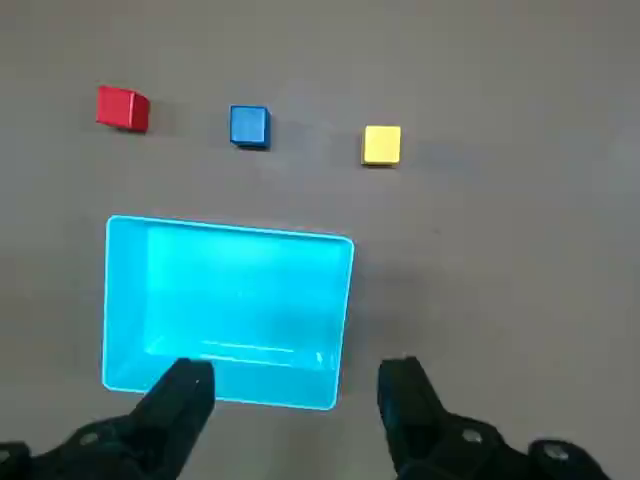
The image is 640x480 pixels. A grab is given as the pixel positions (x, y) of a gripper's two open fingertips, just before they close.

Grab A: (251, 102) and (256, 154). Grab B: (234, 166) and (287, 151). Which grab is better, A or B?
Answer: A

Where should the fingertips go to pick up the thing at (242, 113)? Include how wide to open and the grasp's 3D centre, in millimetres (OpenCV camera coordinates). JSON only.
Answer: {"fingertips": [[228, 128], [276, 129]], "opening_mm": 71, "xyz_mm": [-102, -167, 560]}

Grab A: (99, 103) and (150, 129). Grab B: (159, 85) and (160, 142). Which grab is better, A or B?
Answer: A

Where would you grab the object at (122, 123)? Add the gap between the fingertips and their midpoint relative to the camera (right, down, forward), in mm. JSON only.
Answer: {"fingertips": [[111, 135], [141, 87]], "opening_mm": 82, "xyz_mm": [-284, -193, 556]}

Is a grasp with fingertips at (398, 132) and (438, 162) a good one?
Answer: No

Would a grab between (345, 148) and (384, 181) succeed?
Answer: No

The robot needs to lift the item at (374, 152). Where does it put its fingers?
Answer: [[355, 146], [402, 148]]

